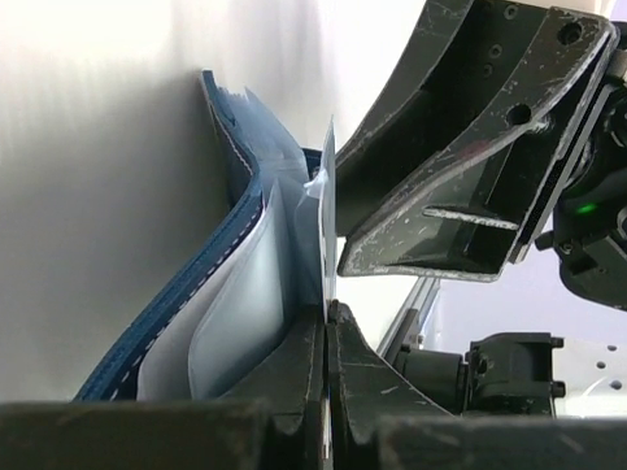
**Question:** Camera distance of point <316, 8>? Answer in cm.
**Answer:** It's roughly 28.0 cm from the lens.

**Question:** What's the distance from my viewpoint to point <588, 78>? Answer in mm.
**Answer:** I'd estimate 175 mm.

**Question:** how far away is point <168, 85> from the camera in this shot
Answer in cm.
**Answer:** 16.9 cm.

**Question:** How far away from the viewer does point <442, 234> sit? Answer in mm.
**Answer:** Around 188 mm.

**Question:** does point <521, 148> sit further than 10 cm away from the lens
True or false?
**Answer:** true

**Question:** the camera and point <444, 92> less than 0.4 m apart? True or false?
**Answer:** true

